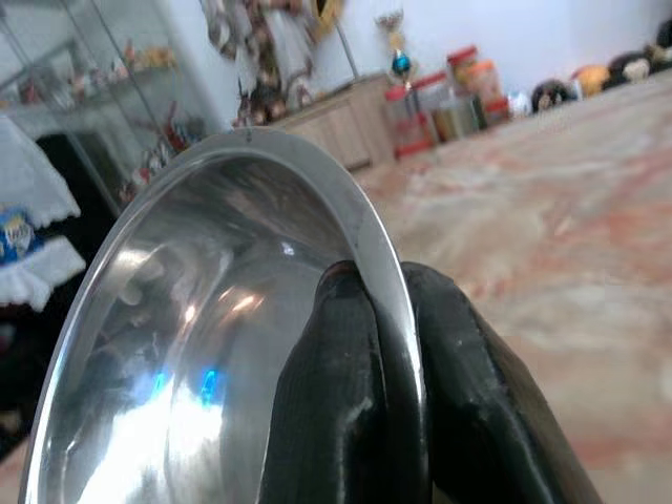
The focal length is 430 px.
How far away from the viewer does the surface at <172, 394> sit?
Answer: Looking through the camera, the surface at <172, 394> is about 16.8 centimeters away.
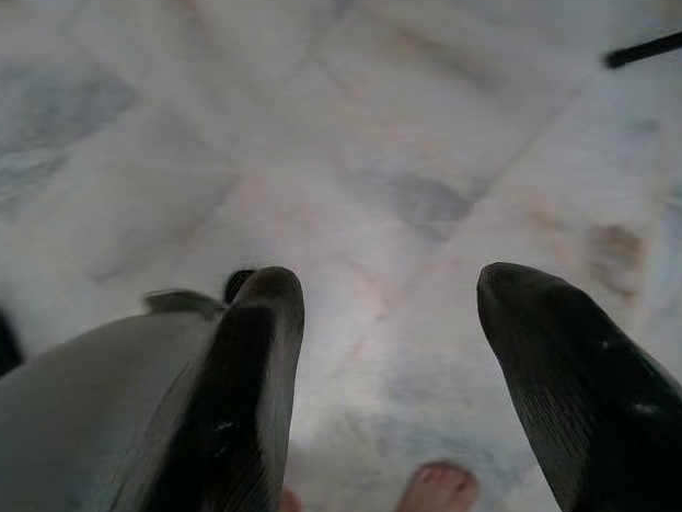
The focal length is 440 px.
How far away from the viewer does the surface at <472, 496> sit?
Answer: Looking through the camera, the surface at <472, 496> is about 64.7 centimeters away.
